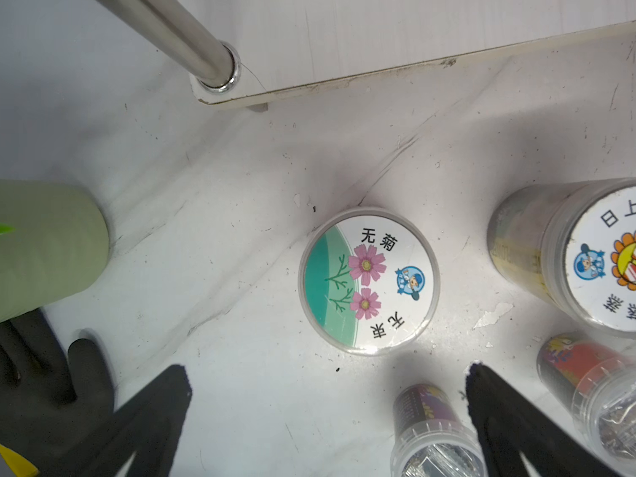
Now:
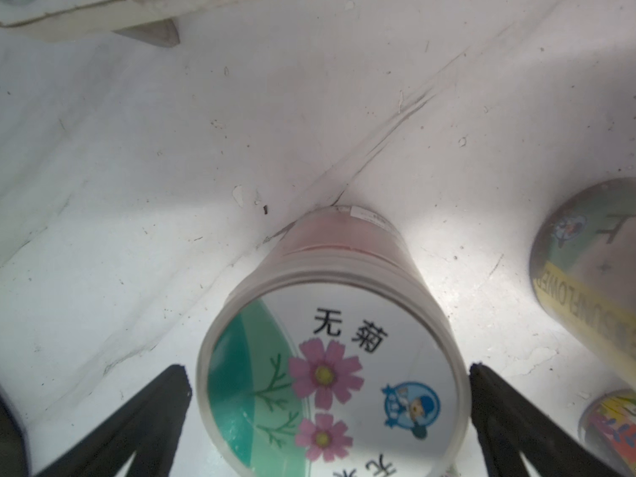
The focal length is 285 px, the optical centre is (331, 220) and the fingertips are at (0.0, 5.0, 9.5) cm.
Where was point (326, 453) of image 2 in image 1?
[366, 313]
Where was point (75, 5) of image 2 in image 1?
[246, 95]
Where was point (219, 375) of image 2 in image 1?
[311, 269]
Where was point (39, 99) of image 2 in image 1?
[175, 141]
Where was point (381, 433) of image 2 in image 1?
[395, 298]
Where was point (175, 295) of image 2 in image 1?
[248, 270]
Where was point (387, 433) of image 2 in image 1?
[398, 298]
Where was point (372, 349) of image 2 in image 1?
[390, 249]
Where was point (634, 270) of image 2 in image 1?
[529, 224]
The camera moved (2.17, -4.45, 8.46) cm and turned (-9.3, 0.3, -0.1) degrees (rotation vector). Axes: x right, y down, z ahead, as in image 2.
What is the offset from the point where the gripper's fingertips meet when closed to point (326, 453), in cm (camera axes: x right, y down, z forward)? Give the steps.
In image 1: (366, 313)
Lens distortion: small
With the camera's turn undone = (366, 313) rotated by (9.3, -0.3, 0.1) degrees = (363, 264)
Shift in y = 264 − 453 = -189 px
Pixels from centre = 264 − 220 = 44 px
Depth = (focal length × move down − pixels from centre × move ahead) ÷ shift = (285 × (-4.45) − 44 × 8.46) ÷ (-189) = (-1268.25 − 372.24) ÷ (-189) = -1640.49 ÷ (-189) = 8.7 cm
Right of the camera ≈ -0.1 cm
Down from the camera ≈ 6.7 cm
Offset = (right, down, depth) − fingertips = (-0.1, 6.7, 8.7) − (0.0, 5.0, 9.5) = (-0.1, 1.7, -0.8) cm
Between the fingers? maybe
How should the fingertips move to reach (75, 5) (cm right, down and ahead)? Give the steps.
In image 1: (246, 95)
Lens distortion: small
With the camera's turn undone = (246, 95) rotated by (9.3, -0.3, 0.1) degrees = (237, 35)
Shift in x = 237 − 75 = 162 px
Pixels from centre = 237 − 331 = -94 px
Depth = (focal length × move right − pixels from centre × move ahead) ÷ shift = (285 × 2.17 − (-94) × 8.46) ÷ 162 = (618.45 − (-795.24)) ÷ 162 = 1413.69 ÷ 162 = 8.7 cm
Right of the camera ≈ -7.8 cm
Down from the camera ≈ -6.2 cm
Offset = (right, down, depth) − fingertips = (-7.8, -6.2, 8.7) − (0.0, 5.0, 9.5) = (-7.8, -11.2, -0.8) cm
Between the fingers? no
